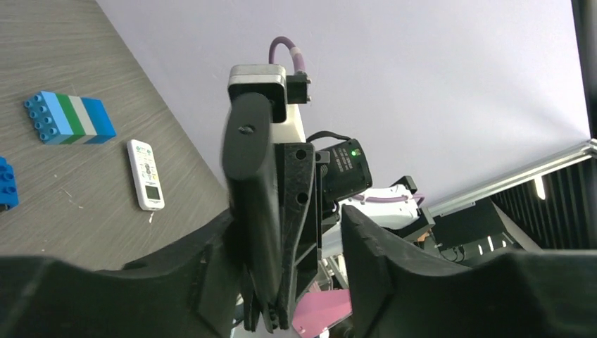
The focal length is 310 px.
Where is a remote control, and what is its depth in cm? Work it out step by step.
Location: (150, 196)
Edges: (133, 177), (157, 172)
Size in pixels = √((157 − 133)² + (177 − 172)²) = 25 px
Actual size ≈ 4.4 cm
Depth = focal length × actual size / size in pixels = 310 × 4.4 / 25 = 54.6 cm
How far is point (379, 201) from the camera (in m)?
0.452
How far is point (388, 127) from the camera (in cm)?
80.2
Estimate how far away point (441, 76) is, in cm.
74.7
